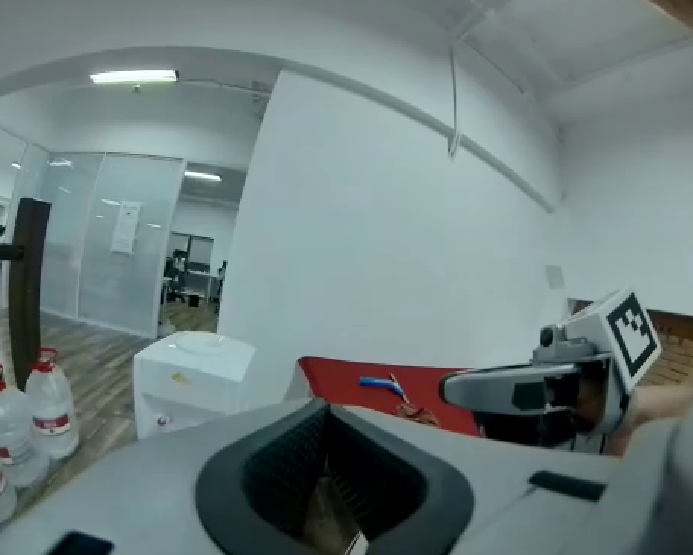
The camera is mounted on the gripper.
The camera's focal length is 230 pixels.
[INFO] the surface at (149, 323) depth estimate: 2.43 metres
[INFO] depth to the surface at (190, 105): 2.44 metres
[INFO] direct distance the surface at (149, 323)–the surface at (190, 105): 3.13 metres
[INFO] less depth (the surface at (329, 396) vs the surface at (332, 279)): the surface at (329, 396)
